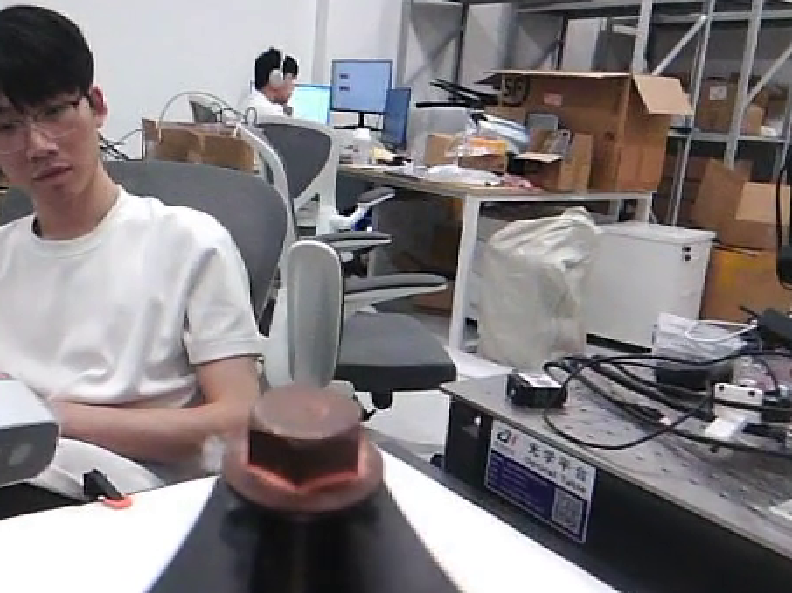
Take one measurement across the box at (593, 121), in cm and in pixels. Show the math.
Physical size ≈ 45.3 cm
Opposite edges: (592, 187), (594, 72)
Size in pixels = √((594 - 592)² + (187 - 72)²) = 115 px
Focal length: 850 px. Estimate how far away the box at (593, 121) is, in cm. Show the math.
Depth = focal length × physical size / size in pixels = 850 × 45.3 / 115 = 334.8 cm
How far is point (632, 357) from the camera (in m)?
0.884
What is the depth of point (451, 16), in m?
4.775
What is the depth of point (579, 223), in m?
3.241
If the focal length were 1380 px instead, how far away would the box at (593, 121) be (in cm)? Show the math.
Depth = focal length × physical size / size in pixels = 1380 × 45.3 / 115 = 543.6 cm
